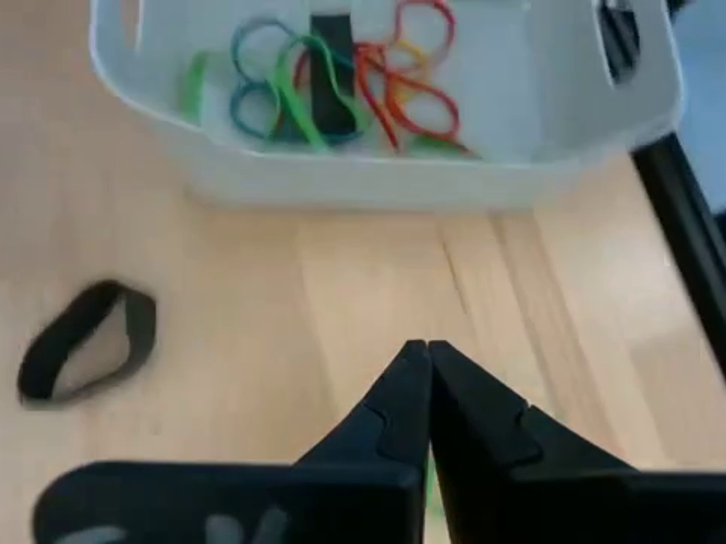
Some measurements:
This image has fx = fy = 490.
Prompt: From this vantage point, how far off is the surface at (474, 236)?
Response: 23.3 cm

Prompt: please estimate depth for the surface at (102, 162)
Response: 21.4 cm

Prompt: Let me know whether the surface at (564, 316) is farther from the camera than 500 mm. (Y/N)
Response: N

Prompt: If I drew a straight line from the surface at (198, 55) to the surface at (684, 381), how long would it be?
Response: 28.0 cm

